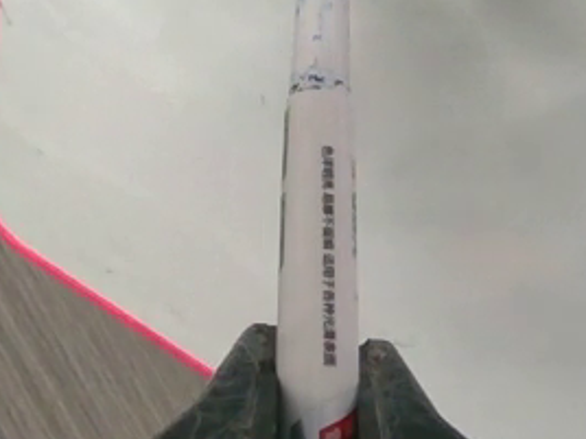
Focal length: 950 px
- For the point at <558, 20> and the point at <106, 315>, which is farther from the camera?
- the point at <106, 315>
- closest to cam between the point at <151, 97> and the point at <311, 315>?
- the point at <311, 315>
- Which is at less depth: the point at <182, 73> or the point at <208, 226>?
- the point at <182, 73>
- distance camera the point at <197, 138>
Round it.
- 10 inches
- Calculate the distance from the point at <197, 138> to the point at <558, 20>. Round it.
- 4 inches
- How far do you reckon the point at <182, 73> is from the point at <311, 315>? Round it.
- 5 inches
